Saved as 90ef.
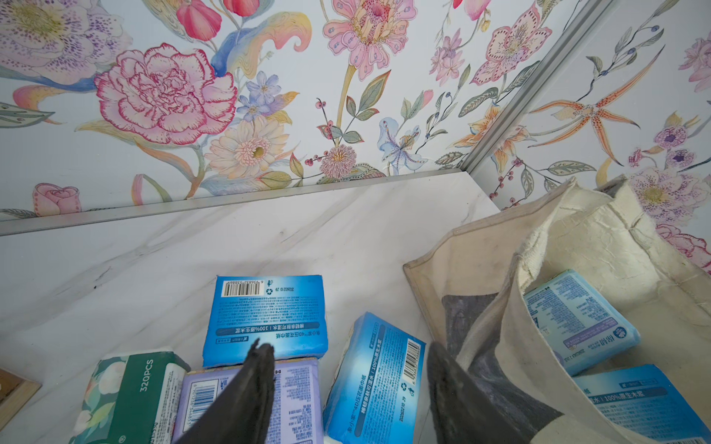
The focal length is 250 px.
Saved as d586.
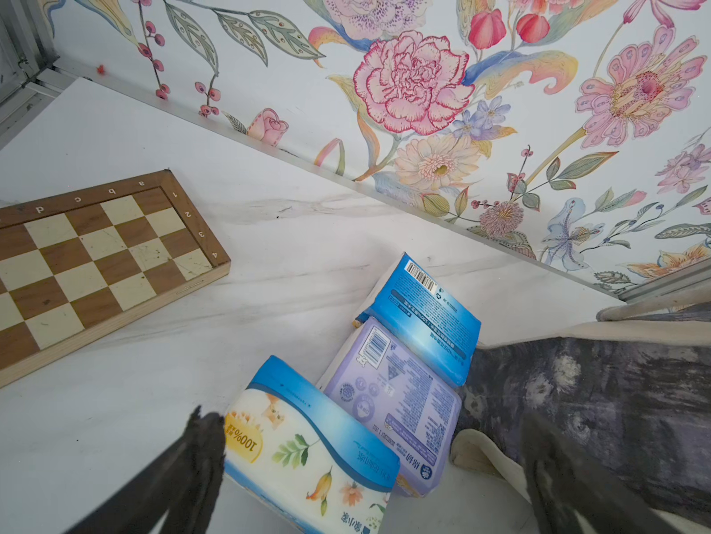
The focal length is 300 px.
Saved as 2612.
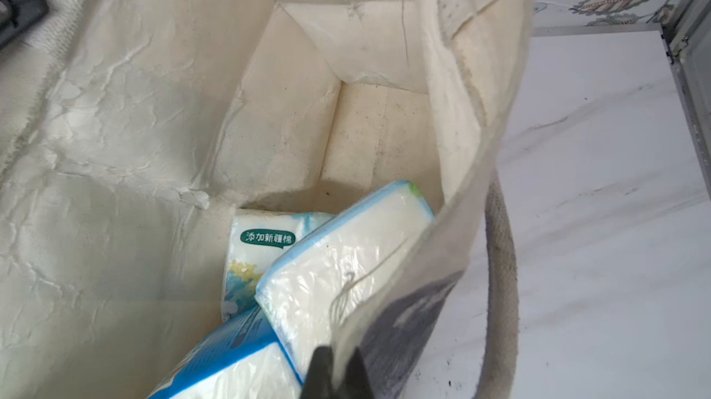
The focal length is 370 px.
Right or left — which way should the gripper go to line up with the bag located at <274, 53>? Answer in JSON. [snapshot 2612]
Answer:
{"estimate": "left"}
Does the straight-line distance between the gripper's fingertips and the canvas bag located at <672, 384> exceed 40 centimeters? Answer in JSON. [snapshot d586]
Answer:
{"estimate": false}
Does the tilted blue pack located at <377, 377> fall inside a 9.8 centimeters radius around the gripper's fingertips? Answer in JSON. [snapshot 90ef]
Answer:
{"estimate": false}
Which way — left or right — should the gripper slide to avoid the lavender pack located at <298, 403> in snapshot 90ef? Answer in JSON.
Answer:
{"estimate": "right"}
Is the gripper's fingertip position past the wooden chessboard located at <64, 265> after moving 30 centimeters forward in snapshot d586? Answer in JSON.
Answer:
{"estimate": true}
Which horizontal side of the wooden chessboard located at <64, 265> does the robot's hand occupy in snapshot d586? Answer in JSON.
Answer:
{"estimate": "right"}
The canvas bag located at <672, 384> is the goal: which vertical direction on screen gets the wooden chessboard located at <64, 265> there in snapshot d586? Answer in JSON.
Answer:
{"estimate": "down"}
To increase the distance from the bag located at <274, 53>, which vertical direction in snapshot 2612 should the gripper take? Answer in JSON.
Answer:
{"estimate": "down"}
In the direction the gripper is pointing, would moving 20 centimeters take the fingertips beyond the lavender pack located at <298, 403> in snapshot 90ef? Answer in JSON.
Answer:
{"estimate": true}
